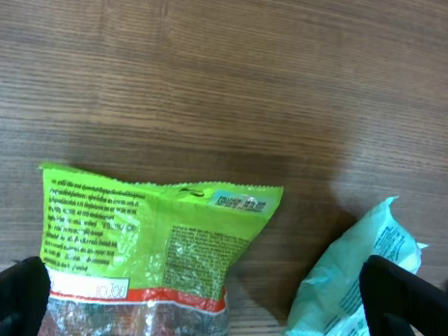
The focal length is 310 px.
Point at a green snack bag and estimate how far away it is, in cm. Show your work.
Location: (144, 240)
Edge pixels: (41, 249), (243, 251)
Apparent size = √((243 - 41)² + (251 - 249)²) = 202 px
Real size ≈ 11.9 cm
Distance from the camera = focal length × real size / apparent size = 310 × 11.9 / 202 = 18.3 cm
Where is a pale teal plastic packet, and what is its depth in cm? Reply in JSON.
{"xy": [326, 313], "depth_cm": 21.2}
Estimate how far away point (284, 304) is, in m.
0.24
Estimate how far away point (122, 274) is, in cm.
17.6
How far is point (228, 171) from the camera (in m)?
0.22
